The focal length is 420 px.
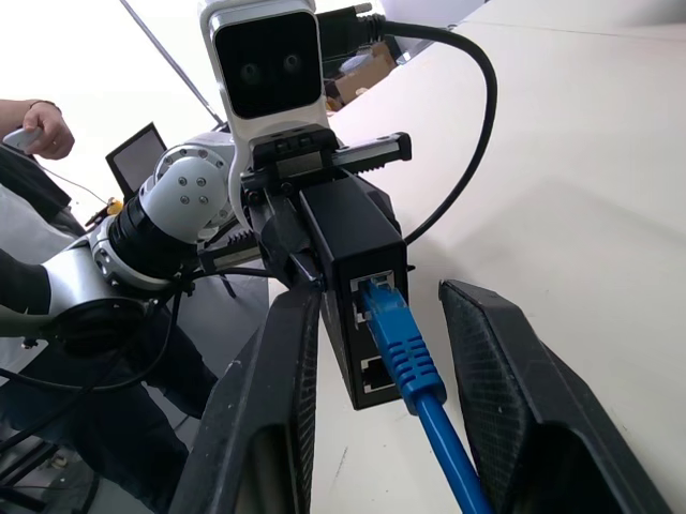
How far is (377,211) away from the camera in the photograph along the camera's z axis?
125 millimetres

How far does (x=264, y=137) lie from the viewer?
0.178 metres

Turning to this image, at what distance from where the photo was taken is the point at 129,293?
0.298m

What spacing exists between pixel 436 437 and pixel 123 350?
305 mm

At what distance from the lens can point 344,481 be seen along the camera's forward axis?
218mm

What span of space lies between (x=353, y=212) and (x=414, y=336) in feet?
0.149

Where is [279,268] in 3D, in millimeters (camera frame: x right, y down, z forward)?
(-19, 4, 136)

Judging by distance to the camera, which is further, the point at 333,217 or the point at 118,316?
the point at 118,316

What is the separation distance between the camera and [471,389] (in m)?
0.080

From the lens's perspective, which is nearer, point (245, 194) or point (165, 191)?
point (245, 194)

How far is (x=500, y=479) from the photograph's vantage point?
2.61 inches

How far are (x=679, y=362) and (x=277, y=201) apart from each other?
0.584ft

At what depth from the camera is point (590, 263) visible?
23.0 centimetres

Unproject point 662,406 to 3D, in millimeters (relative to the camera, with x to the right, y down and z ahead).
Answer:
(130, 60, 167)

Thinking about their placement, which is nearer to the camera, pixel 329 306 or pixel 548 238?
pixel 329 306

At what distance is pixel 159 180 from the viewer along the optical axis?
25.6 centimetres

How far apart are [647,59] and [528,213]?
17.9cm
